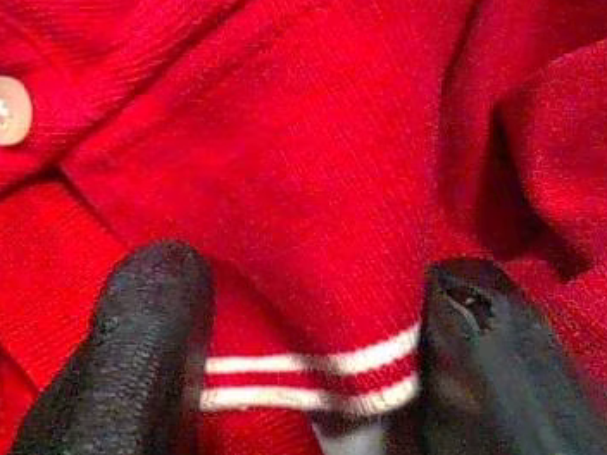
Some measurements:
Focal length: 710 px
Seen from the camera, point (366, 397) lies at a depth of 89 millimeters.
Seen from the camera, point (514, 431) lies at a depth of 66 millimeters.
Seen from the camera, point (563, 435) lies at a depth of 64 millimeters.
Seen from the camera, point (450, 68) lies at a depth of 110 millimeters.
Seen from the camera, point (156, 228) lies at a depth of 103 millimeters.
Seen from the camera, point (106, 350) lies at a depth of 69 millimeters.
